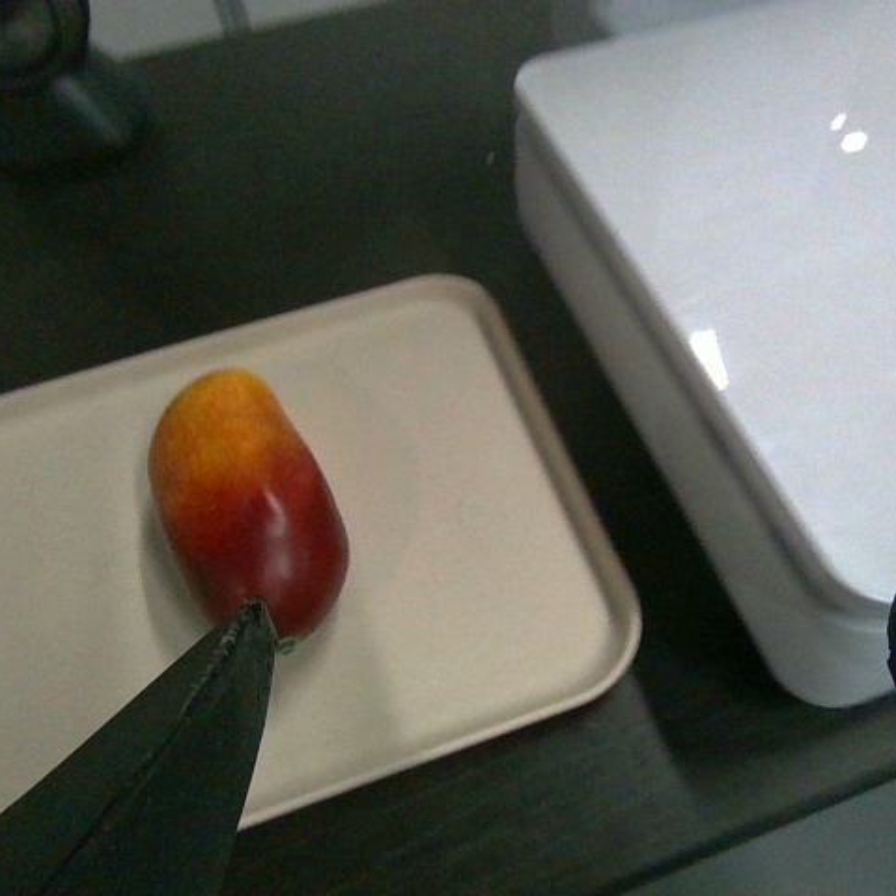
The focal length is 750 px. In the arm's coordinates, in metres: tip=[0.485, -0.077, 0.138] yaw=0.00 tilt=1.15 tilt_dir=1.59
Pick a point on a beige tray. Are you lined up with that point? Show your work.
Beige tray: pixel (484, 616)
Where the gripper would land if lowered vertically: (574, 838)
Error right in the image ≈ -0.028 m
Error up in the image ≈ 0.074 m
Image right, in the arm's axes = (cos(yaw), sin(yaw)) = (cos(0.00), sin(0.00)) = (1.000, 0.000)
Image up, in the arm's axes = (-sin(yaw), cos(yaw)) = (0.000, 1.000)
Move = error right × image right + error up × image up = -0.028 × (1.000, 0.000) + 0.074 × (0.000, 1.000) = (-0.028, 0.074) m
New position = tip + move = (0.485, -0.077) + (-0.028, 0.074) = (0.457, -0.003) m
Length of the move = √((-0.028)² + 0.074²) = 0.079 m
Lined up (within 0.02 m)? 0.079 ≥ 0.02, so no
